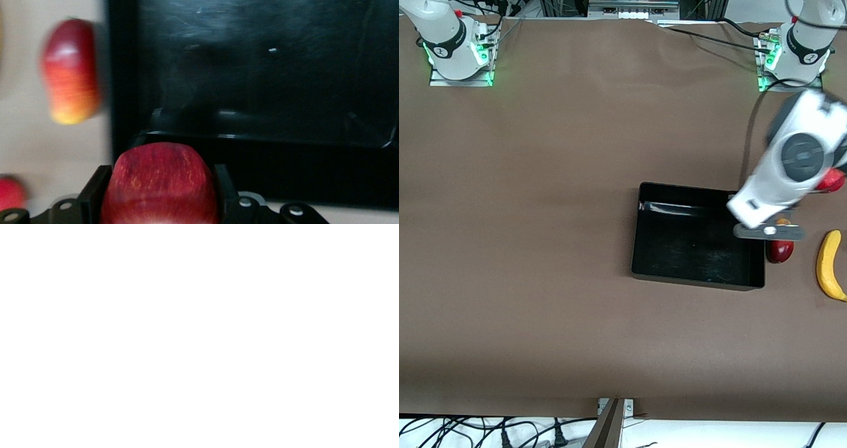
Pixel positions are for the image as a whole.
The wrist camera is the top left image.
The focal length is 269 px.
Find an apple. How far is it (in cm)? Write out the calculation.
Pixel: (157, 190)
Endpoints: (105, 190), (216, 190)
Apparent size = 216 - 105 = 111 px
Real size ~ 5.4 cm
Depth = focal length * real size / apparent size = 269 * 5.4 / 111 = 13.1 cm
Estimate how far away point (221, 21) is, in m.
0.295
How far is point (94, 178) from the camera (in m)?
0.139
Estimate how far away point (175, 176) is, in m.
0.128
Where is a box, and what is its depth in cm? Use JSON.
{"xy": [120, 45], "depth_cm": 24.6}
